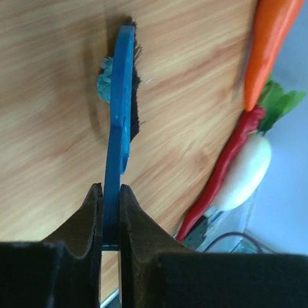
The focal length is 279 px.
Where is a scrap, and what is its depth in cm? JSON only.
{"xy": [103, 78], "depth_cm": 20.4}
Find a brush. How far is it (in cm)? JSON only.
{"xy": [121, 109], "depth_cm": 15.6}
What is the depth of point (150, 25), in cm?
21.8
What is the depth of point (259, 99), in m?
0.400
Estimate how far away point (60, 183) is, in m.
0.228
